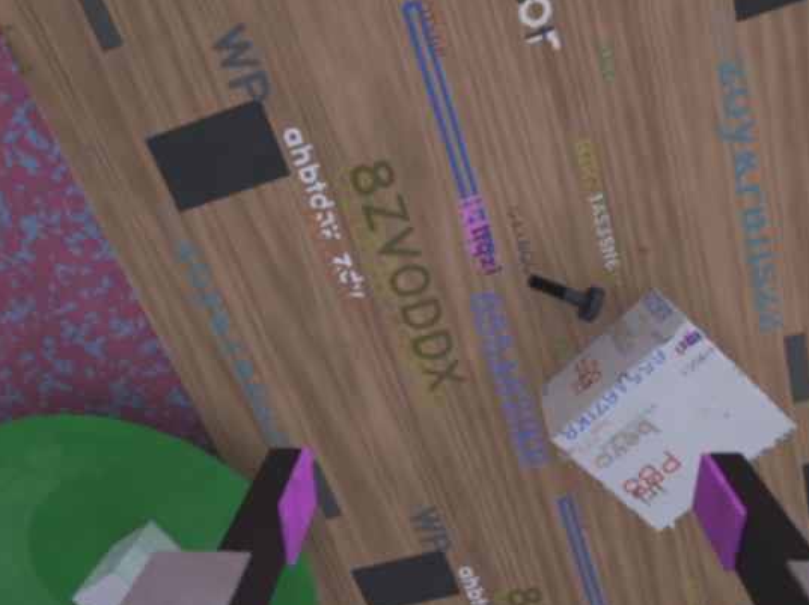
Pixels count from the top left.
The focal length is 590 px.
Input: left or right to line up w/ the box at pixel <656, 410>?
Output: right
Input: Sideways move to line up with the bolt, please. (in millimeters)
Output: right 32
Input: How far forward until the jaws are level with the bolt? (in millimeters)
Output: 92
